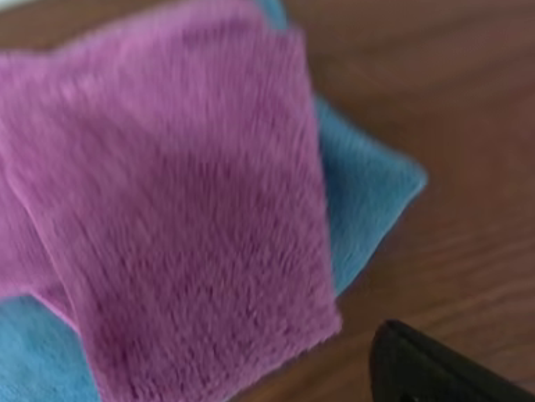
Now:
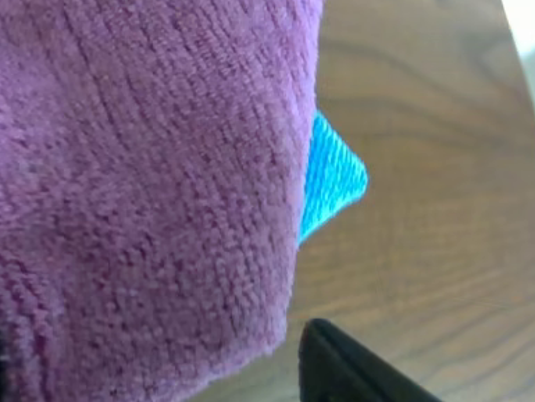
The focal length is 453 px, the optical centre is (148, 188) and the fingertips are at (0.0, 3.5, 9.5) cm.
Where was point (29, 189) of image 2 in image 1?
[115, 263]
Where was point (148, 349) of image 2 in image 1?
[201, 353]
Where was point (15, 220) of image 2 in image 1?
[109, 286]
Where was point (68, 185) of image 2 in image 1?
[134, 254]
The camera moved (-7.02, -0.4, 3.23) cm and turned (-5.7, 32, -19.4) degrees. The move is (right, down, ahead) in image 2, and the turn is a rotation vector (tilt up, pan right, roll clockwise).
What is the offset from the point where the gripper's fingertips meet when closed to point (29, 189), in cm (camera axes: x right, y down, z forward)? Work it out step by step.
In image 1: (115, 263)
Lens distortion: small
With the camera's turn undone = (115, 263) rotated by (5.7, -32, 19.4) degrees = (-199, 161)
Shift in x = -199 − 29 = -228 px
Pixels from centre = -199 − 148 = -347 px
Depth = (focal length × move right − pixels from centre × move ahead) ÷ shift = (453 × (-7.02) − (-347) × 3.23) ÷ (-228) = (-3180.06 − (-1120.81)) ÷ (-228) = -2059.25 ÷ (-228) = 9.0 cm
Right of the camera = (x − centre x) × depth ÷ focal length = (29 − 148) × 9.0 ÷ 453 = -2.4 cm
Down from the camera = (y − centre y) × depth ÷ focal length = (189 − 188) × 9.0 ÷ 453 = 0.0 cm
From the fingertips = (right, down, depth) − fingertips = (-2.4, 0.0, 9.0) − (0.0, 3.5, 9.5) = (-2.4, -3.5, -0.5) cm
Would closing now pinch that exact spot? no
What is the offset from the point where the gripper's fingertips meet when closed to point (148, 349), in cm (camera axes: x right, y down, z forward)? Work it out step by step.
In image 1: (201, 353)
Lens distortion: small
With the camera's turn undone = (201, 353) rotated by (5.7, -32, 19.4) degrees = (-118, 284)
Shift in x = -118 − 148 = -266 px
Pixels from centre = -118 − 148 = -266 px
Depth = (focal length × move right − pixels from centre × move ahead) ÷ shift = (453 × (-7.02) − (-266) × 3.23) ÷ (-266) = (-3180.06 − (-859.18)) ÷ (-266) = -2320.88 ÷ (-266) = 8.7 cm
Right of the camera = (x − centre x) × depth ÷ focal length = (148 − 148) × 8.7 ÷ 453 = 0.0 cm
Down from the camera = (y − centre y) × depth ÷ focal length = (349 − 188) × 8.7 ÷ 453 = 3.1 cm
From the fingertips = (right, down, depth) − fingertips = (0.0, 3.1, 8.7) − (0.0, 3.5, 9.5) = (0.0, -0.4, -0.8) cm
Would closing now pinch that exact spot? yes
